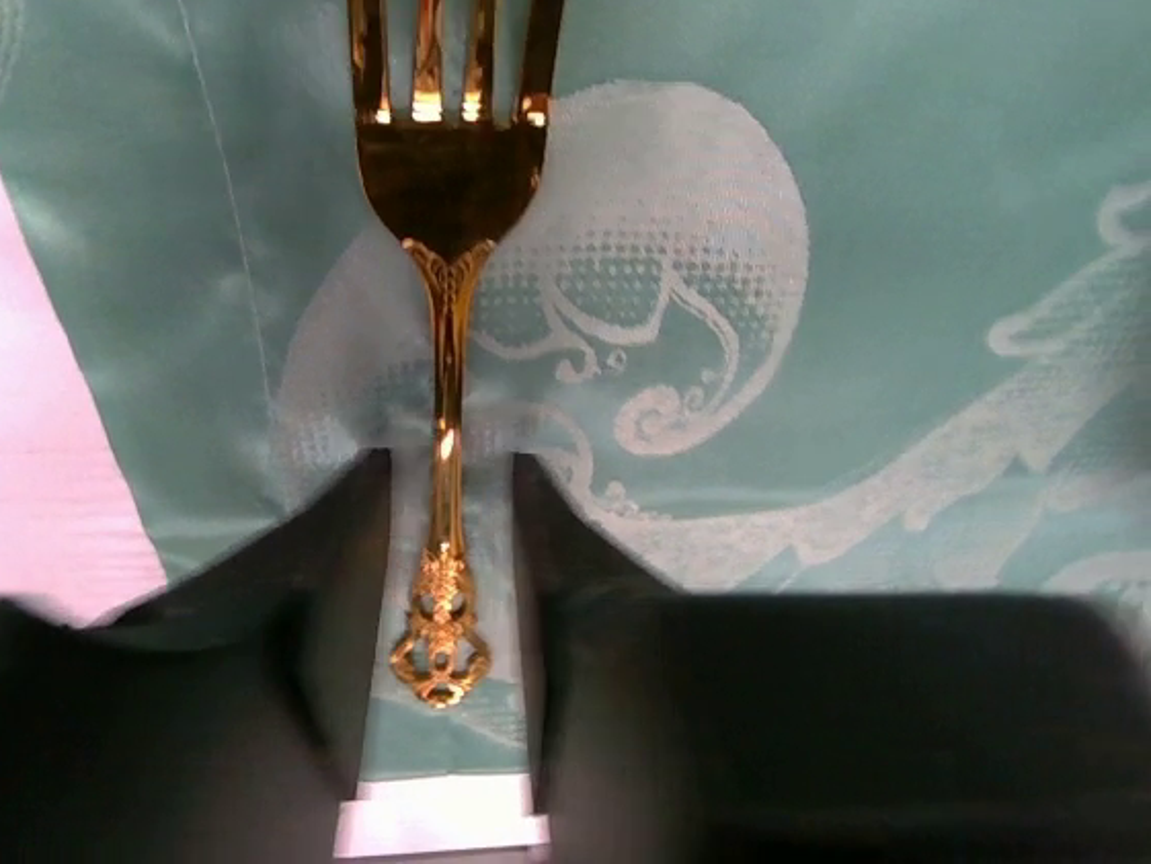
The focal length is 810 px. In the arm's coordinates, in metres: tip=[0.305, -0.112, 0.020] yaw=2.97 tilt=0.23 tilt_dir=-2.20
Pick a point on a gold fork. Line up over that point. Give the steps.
Gold fork: at (444, 189)
Spot straight below the gripper: (449, 461)
Gap right in the picture ≈ 0.000 m
Gap up in the picture ≈ 0.056 m
Picture right, in the arm's axes = (cos(yaw), sin(yaw)) = (cos(2.97), sin(2.97)) = (-0.985, 0.171)
Picture up, in the arm's axes = (-sin(yaw), cos(yaw)) = (-0.171, -0.985)
Move = gap right × picture right + gap up × picture up = 0.000 × (-0.985, 0.171) + 0.056 × (-0.171, -0.985) = (-0.010, -0.055) m
Goal = tip + move = (0.305, -0.112) + (-0.010, -0.055) = (0.295, -0.167) m
Distance to move = √((-0.010)² + (-0.055)²) = 0.056 m
Lined up to begin with (within 0.02 m)? 0.056 ≥ 0.02, so no
